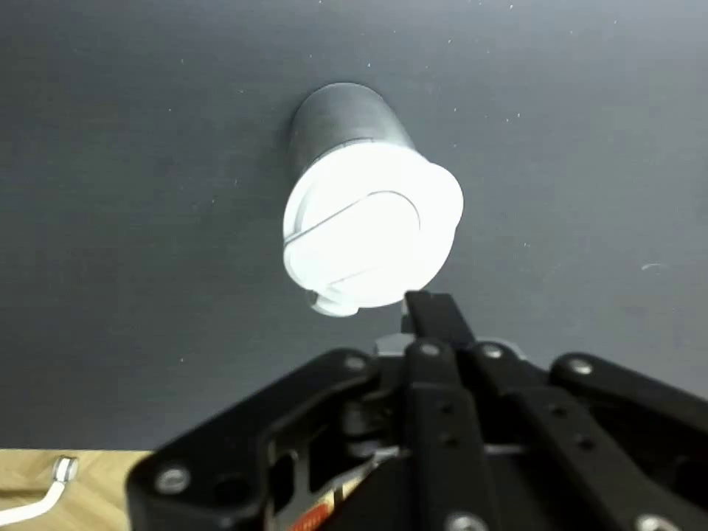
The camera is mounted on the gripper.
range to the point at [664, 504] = 7.5 cm
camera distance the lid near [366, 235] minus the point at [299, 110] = -19.7 cm
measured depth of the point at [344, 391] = 11.1 cm
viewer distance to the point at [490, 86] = 48.3 cm
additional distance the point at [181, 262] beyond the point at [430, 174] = 26.9 cm
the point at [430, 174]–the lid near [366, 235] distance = 4.2 cm
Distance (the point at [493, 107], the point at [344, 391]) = 43.4 cm
